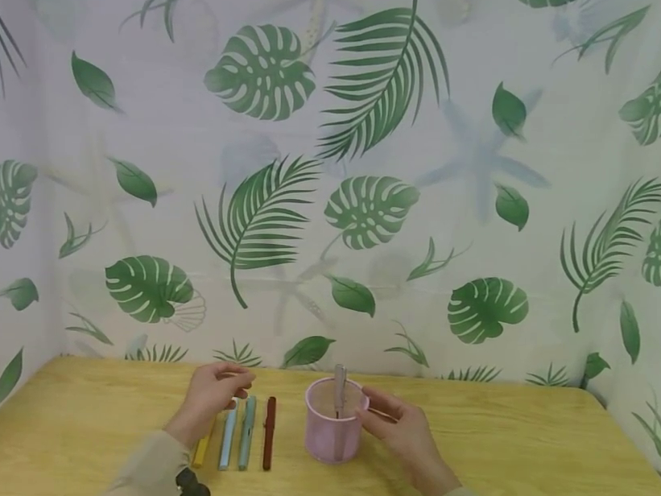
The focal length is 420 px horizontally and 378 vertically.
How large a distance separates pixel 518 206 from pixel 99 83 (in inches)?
25.19

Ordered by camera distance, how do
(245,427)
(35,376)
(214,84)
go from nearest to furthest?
(214,84) → (245,427) → (35,376)

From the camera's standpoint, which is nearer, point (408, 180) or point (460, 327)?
point (408, 180)

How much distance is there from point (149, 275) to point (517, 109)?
63.9cm

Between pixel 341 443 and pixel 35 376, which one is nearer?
pixel 341 443

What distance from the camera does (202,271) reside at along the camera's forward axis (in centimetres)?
69.8

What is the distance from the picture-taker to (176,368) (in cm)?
75.7

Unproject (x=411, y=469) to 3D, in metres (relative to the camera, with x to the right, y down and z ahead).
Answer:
(0.095, 0.288, 0.488)

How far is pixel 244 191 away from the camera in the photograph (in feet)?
2.102

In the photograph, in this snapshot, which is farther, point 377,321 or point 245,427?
point 377,321

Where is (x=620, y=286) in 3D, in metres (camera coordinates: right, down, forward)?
(0.489, 0.072, 0.711)

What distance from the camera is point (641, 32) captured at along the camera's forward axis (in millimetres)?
545

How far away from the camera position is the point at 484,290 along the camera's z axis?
0.707 metres

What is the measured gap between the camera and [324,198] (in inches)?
25.33

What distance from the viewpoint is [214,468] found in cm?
56.1

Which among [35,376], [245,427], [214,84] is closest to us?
[214,84]

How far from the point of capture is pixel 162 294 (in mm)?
711

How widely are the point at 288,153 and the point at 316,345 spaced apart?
37.8 centimetres

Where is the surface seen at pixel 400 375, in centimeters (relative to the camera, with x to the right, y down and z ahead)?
(13.1, 26.6, 78.2)

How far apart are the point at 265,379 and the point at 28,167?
532mm

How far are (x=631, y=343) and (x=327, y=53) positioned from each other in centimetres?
67.1

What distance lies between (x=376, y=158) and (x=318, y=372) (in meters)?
0.441

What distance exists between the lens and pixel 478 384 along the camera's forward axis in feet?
2.539
